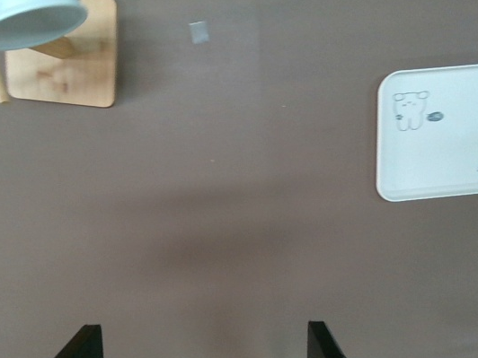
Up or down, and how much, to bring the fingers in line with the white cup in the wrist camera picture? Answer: 8.3 inches up
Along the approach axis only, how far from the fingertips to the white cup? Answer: 6.1 inches
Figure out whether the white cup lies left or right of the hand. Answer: Left
